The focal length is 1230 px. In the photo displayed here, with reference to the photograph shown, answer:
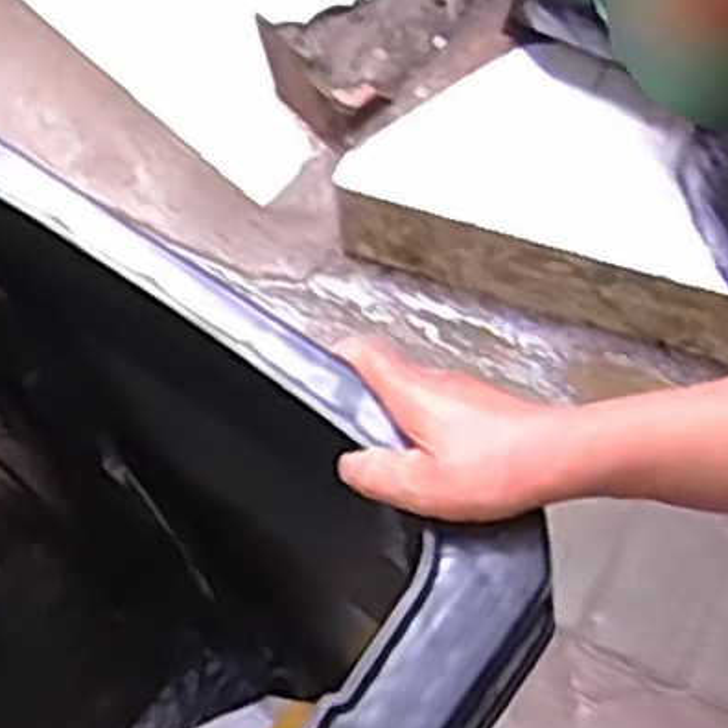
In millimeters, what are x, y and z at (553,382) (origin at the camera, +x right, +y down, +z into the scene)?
(240, 23, 1550)

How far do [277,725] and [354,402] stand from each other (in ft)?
2.108

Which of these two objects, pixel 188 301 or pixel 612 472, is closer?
pixel 612 472

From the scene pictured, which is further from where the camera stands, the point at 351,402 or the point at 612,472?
the point at 351,402

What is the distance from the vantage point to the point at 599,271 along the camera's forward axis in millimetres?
1466

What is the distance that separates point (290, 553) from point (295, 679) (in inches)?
12.81

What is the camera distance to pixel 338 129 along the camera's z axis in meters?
1.634

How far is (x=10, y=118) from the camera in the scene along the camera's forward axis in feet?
5.819

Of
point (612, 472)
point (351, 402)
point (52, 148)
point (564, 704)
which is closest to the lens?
point (612, 472)

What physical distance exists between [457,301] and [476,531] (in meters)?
1.054

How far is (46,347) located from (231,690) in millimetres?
479

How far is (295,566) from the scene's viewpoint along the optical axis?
0.885 meters

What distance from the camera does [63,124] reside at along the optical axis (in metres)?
1.748

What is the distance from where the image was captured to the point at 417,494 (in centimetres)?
54.1

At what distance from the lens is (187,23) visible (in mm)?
1851

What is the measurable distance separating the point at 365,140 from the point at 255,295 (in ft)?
0.830

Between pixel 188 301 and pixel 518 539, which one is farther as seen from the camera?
pixel 188 301

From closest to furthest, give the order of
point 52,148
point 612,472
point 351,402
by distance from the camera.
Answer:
point 612,472, point 351,402, point 52,148

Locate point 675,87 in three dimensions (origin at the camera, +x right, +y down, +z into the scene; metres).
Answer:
(0.389, -0.345, 1.515)

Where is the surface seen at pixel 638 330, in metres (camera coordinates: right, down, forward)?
(0.342, -0.042, 1.520)

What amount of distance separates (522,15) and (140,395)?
974mm

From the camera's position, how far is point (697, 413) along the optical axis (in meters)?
0.499

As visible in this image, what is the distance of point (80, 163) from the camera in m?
1.729
